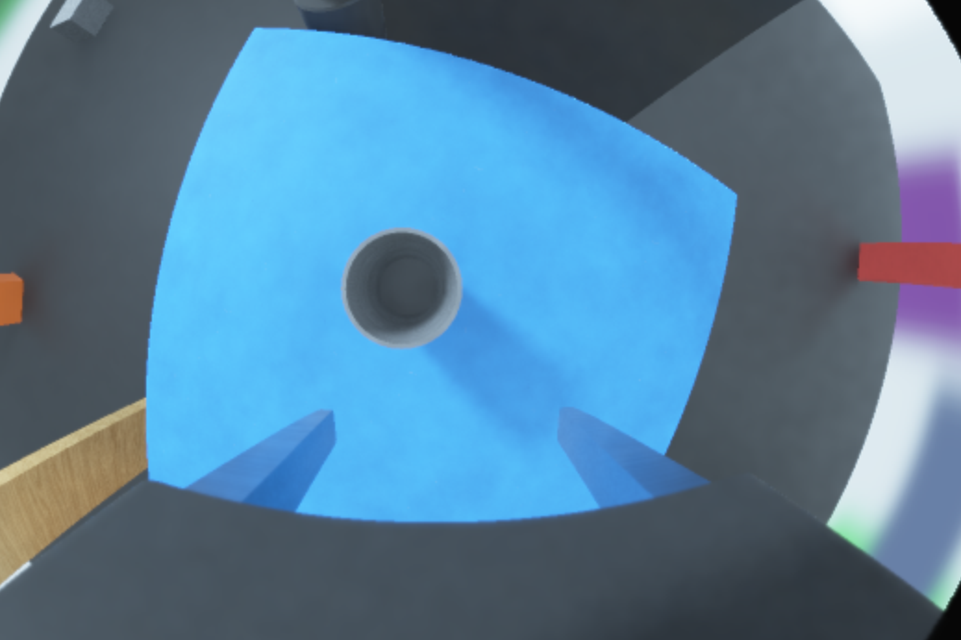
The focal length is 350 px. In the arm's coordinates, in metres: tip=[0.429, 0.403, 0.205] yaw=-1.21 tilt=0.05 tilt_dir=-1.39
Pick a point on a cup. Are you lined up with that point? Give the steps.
Cup: pixel (400, 287)
Where the gripper would land: (438, 361)
Offset right in the image ≈ -0.030 m
Offset up in the image ≈ 0.063 m
Image right, in the arm's axes = (cos(yaw), sin(yaw)) = (cos(-1.21), sin(-1.21)) = (0.353, -0.936)
Image up, in the arm's axes = (-sin(yaw), cos(yaw)) = (0.936, 0.353)
Move = offset right × image right + offset up × image up = -0.030 × (0.353, -0.936) + 0.063 × (0.936, 0.353) = (0.048, 0.050) m
New position = tip + move = (0.429, 0.403) + (0.048, 0.050) = (0.477, 0.453) m
Distance to move = √(0.048² + 0.050²) = 0.069 m
Lined up (within 0.02 m)? 0.069 ≥ 0.02, so no
